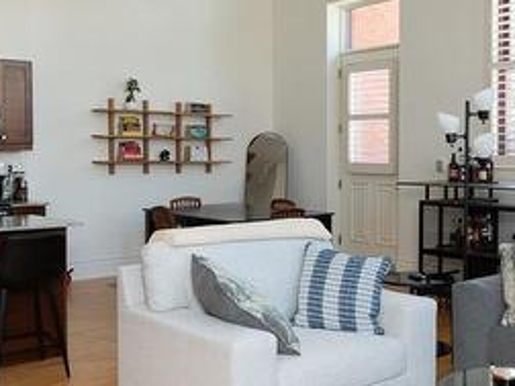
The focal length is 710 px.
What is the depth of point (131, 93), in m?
7.641
